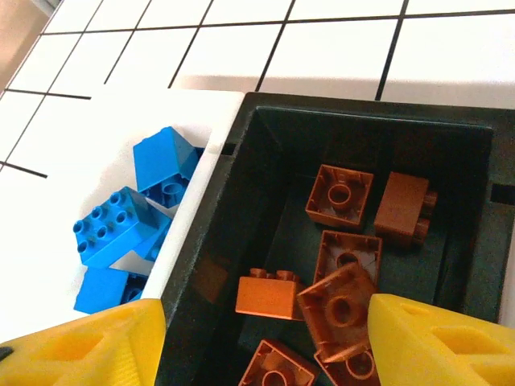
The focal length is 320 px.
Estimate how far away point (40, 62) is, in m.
0.44
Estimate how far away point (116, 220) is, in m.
0.20
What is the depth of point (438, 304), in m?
0.16
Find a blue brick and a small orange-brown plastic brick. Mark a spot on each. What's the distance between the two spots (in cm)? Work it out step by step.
Blue brick: pixel (165, 157), depth ≈ 20.1 cm
Small orange-brown plastic brick: pixel (339, 196), depth ≈ 18.9 cm
Gap in the image plane ≈ 11.0 cm
Depth gap = 20.1 − 18.9 = 1.2 cm
Total distance = √(gap in the image plane² + depth gap²) = √(11.0² + 1.2²) = 11.1 cm
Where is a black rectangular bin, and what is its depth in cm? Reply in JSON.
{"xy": [251, 223], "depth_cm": 17.8}
